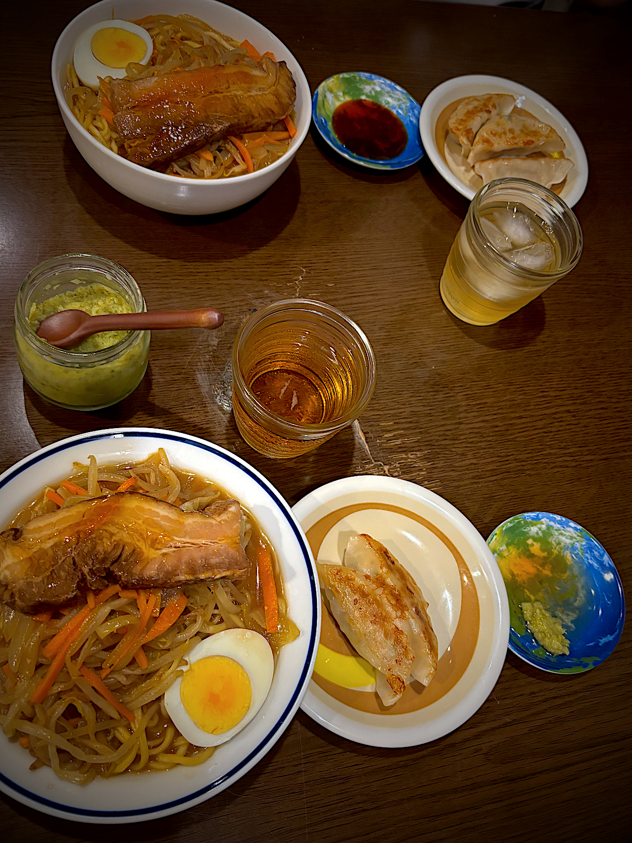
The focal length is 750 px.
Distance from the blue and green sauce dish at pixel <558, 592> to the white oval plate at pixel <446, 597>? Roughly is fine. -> The actual distance between the white oval plate at pixel <446, 597> and the blue and green sauce dish at pixel <558, 592> is close to 7 cm.
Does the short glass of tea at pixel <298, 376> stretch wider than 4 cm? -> yes
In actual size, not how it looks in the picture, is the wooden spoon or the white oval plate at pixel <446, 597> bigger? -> In the comparison of the wooden spoon and the white oval plate at pixel <446, 597>, the larger is the white oval plate.
